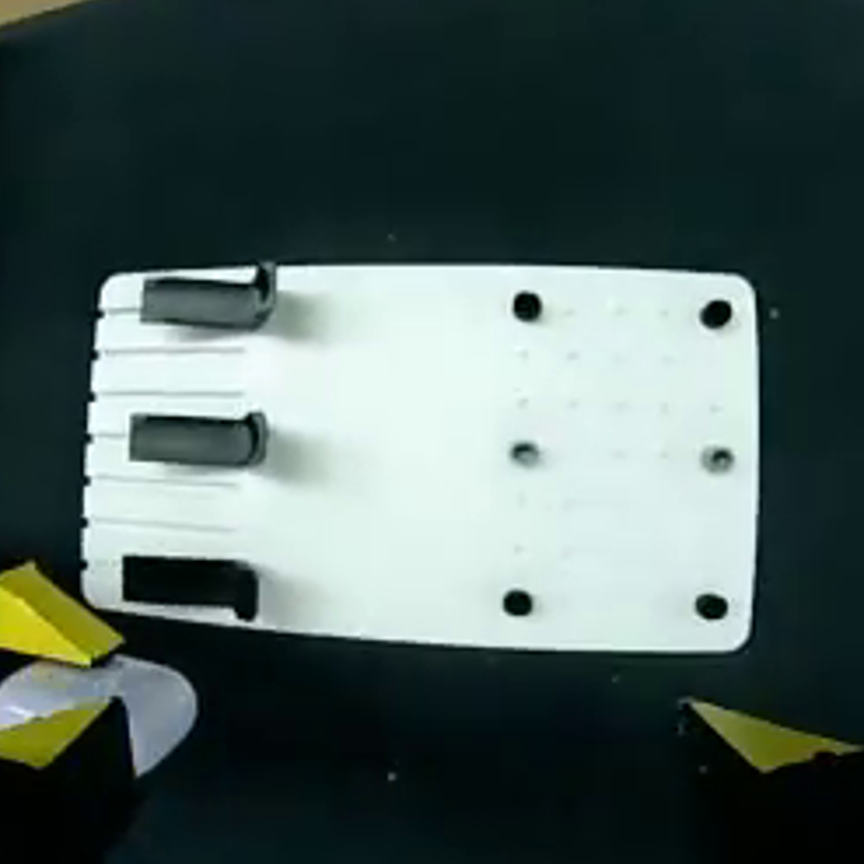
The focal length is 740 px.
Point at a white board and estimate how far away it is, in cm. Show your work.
Position in the image: (393, 515)
Edges: (417, 643), (428, 268)
Span in pixels = √((428 - 417)² + (643 - 268)²) = 375 px
True span ≈ 15.8 cm
Distance = focal length · true span / span in pixels = 740 · 15.8 / 375 = 31.2 cm
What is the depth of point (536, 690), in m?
0.30
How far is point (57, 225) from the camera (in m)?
0.35
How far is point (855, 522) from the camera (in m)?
0.28
